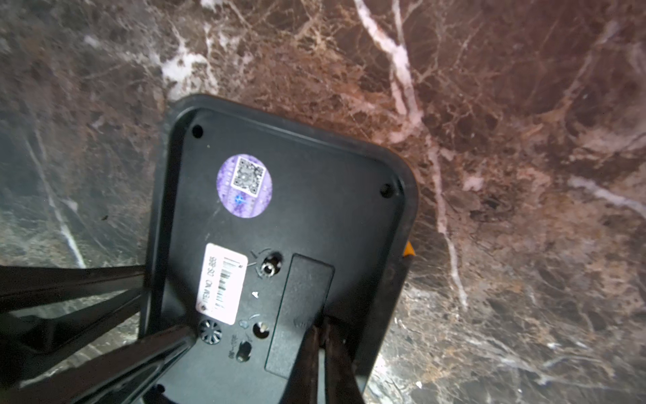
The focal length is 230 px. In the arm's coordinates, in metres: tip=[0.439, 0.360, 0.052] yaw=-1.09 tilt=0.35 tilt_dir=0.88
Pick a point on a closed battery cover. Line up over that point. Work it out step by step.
Closed battery cover: at (300, 307)
Going straight down, the gripper lands at: (330, 292)
Error right in the picture ≈ -0.009 m
Error up in the picture ≈ 0.010 m (as if seen from straight overhead; perspective puts the point's pixel below the landing spot)
Picture right, in the arm's axes = (cos(yaw), sin(yaw)) = (cos(-1.09), sin(-1.09)) = (0.462, -0.887)
Picture up, in the arm's axes = (-sin(yaw), cos(yaw)) = (0.887, 0.462)
Move = error right · picture right + error up · picture up = -0.009 · (0.462, -0.887) + 0.010 · (0.887, 0.462) = (0.005, 0.013) m
Goal = tip + move = (0.439, 0.360) + (0.005, 0.013) = (0.444, 0.373) m
Length of the move = √(0.005² + 0.013²) = 0.014 m
Already lined up (within 0.02 m)? 0.014 < 0.02, so yes
